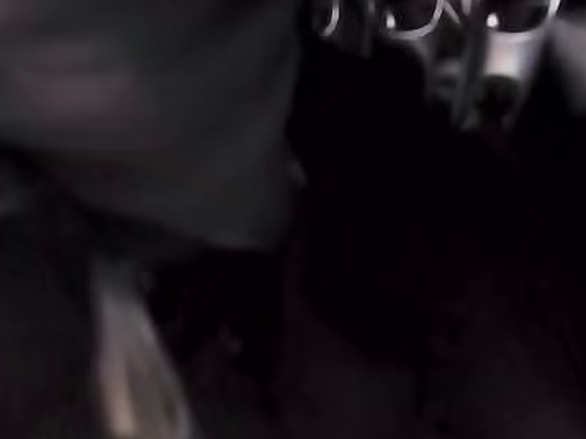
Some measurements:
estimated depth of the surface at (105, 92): 6.1 centimeters
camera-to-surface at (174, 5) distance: 5.6 centimeters
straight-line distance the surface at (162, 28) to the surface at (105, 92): 1.0 centimeters
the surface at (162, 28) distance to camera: 5.8 centimeters
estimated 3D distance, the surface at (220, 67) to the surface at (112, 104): 1.3 centimeters
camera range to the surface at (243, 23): 6.2 centimeters
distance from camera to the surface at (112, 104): 6.2 centimeters
